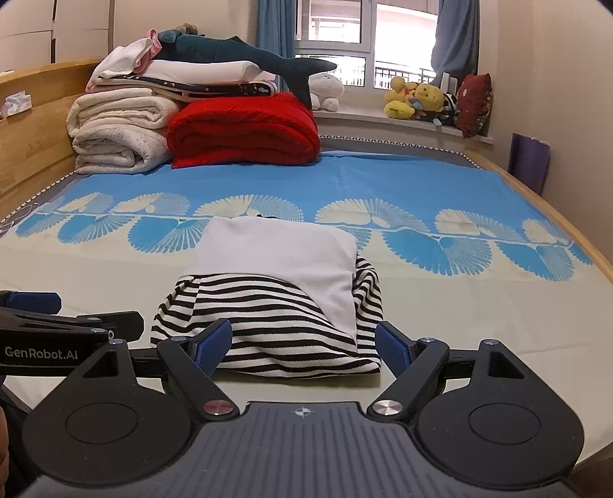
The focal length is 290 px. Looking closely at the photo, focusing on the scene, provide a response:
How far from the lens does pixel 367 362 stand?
0.293 m

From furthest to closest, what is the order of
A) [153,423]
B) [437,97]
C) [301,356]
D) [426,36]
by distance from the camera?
[426,36] > [437,97] > [301,356] > [153,423]

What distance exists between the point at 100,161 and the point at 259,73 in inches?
31.07

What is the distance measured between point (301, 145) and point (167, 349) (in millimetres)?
972

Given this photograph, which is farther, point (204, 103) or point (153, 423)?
point (204, 103)

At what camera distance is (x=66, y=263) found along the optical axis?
49.3 cm

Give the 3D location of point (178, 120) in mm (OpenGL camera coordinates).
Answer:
(-465, 510, -898)

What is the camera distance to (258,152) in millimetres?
981

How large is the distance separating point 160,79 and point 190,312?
1077mm

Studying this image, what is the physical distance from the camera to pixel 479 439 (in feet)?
0.136

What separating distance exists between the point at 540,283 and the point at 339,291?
0.465 meters

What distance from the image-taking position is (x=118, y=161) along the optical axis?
3.171 feet

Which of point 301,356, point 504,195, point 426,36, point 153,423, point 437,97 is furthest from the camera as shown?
point 426,36

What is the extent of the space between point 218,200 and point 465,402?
30.24 inches

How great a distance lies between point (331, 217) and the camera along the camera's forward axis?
668mm

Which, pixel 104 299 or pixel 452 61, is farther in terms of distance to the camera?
pixel 452 61

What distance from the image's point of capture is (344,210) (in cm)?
69.9

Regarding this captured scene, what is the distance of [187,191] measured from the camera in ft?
2.643

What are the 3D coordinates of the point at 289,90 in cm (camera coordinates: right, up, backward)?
(-6.6, 71.7, -107.4)

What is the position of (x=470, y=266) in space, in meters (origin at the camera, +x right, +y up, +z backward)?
(0.334, -0.014, -0.512)

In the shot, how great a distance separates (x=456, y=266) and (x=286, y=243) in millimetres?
339

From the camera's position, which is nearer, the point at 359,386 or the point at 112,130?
the point at 359,386

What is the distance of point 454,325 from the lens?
0.387 metres
